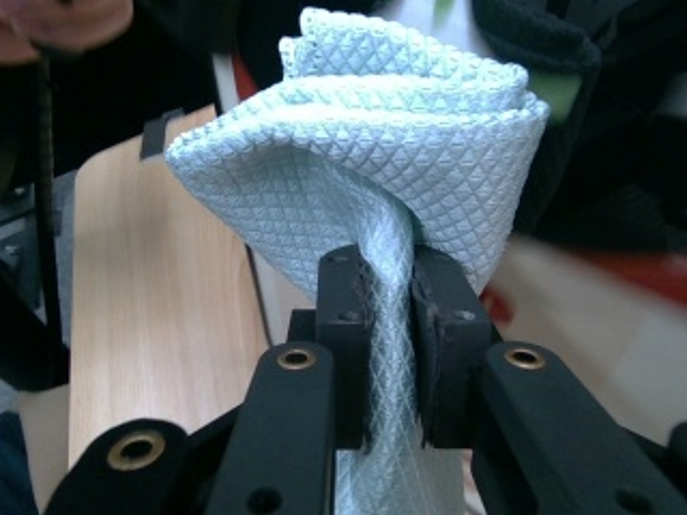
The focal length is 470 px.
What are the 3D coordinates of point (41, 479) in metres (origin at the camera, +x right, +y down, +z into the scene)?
(-0.174, 0.128, 0.265)

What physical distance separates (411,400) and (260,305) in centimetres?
14.3

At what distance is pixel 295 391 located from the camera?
63 mm

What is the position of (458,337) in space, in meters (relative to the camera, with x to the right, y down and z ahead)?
(0.018, 0.012, 0.072)

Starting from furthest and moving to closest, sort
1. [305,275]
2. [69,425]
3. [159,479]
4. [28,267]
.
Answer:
1. [28,267]
2. [69,425]
3. [305,275]
4. [159,479]

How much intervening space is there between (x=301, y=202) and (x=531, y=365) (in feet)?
0.176

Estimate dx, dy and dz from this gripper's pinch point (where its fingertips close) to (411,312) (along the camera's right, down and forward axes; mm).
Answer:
(4, 2, -25)

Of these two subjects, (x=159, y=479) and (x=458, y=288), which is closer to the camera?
(x=159, y=479)

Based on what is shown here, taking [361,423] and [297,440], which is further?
[361,423]

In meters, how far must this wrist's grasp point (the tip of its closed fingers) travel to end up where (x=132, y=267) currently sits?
0.266

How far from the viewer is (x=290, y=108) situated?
8.4cm

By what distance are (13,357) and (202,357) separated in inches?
8.61

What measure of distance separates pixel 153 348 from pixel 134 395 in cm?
2.9

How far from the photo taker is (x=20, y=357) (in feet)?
1.262

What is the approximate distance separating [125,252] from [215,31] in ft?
0.832

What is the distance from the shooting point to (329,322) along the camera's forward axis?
74mm

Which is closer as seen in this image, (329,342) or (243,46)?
(329,342)

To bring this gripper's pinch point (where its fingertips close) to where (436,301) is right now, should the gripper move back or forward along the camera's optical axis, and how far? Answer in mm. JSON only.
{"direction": "back", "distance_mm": 35}

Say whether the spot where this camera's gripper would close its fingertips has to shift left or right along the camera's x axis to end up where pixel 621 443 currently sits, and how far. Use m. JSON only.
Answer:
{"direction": "right", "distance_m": 0.023}

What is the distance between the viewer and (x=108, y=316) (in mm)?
309

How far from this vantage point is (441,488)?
8.3cm

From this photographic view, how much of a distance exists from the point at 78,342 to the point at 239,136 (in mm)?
278

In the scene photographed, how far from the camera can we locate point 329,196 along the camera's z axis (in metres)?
0.094

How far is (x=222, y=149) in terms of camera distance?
0.291 ft

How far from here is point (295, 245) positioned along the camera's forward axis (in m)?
0.101

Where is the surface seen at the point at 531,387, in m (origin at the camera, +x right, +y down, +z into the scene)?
(0.025, 0.018, 0.063)

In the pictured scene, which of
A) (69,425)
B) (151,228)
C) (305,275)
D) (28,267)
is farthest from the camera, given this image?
(28,267)
